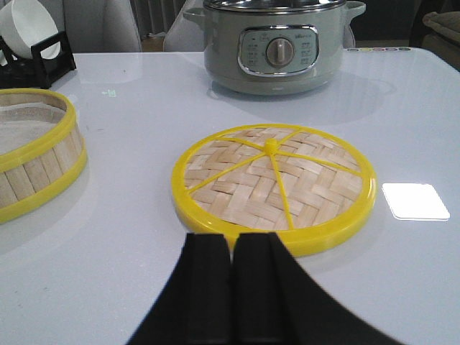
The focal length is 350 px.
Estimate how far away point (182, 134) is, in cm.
51.0
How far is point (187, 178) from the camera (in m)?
0.38
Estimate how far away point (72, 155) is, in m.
0.42
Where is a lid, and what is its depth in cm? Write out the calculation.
Location: (273, 187)
Endpoints: (172, 170), (373, 203)
Apparent size = √((373 − 172)² + (203 − 170)²) = 204 px
Physical size ≈ 21.1 cm
Depth = focal length × physical size / apparent size = 350 × 21.1 / 204 = 36.2 cm
